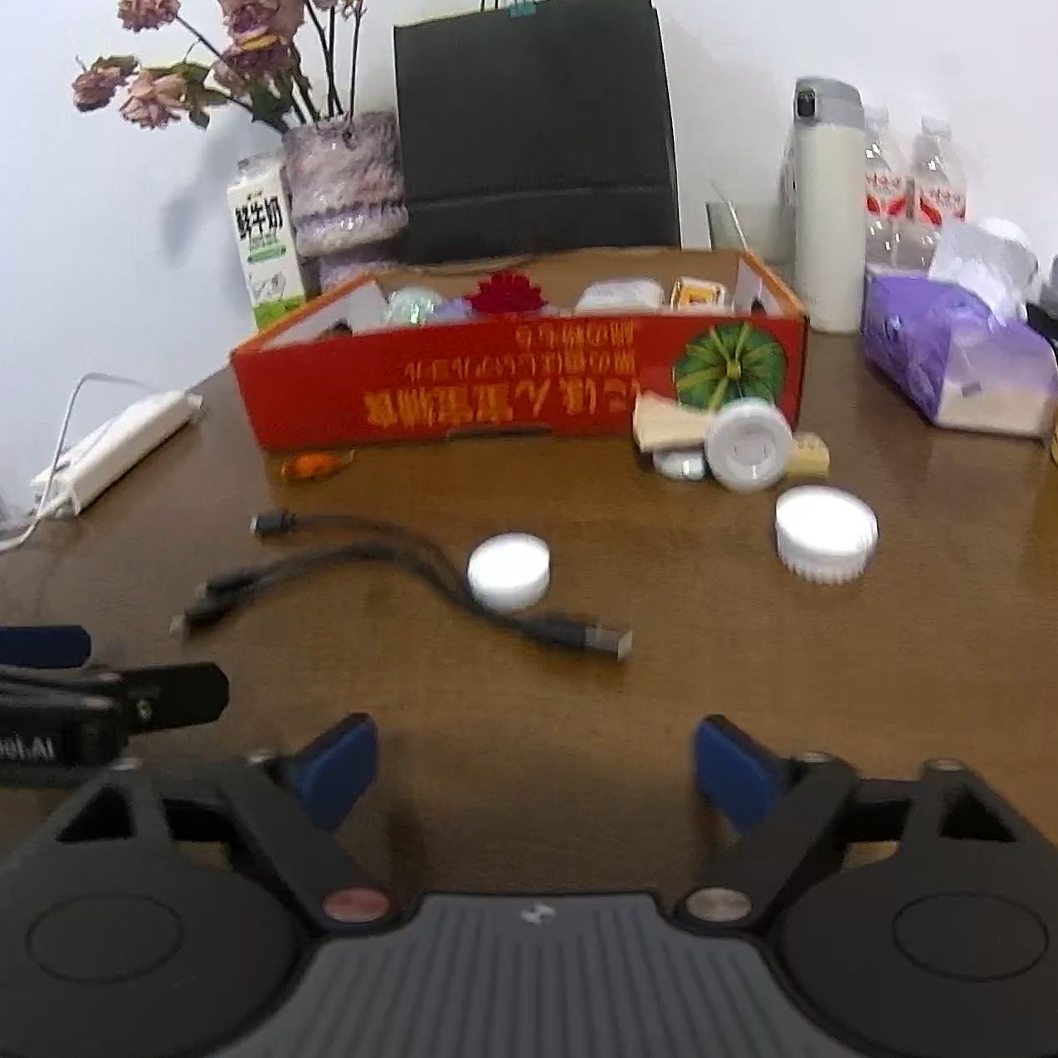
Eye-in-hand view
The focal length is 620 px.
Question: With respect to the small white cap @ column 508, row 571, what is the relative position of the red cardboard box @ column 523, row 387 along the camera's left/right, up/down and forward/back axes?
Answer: right: 0.2 cm, up: 9.8 cm, forward: 8.9 cm

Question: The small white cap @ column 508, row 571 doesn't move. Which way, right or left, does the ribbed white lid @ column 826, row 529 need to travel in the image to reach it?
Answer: left

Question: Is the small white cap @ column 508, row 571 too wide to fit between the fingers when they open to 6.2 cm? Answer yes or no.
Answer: no

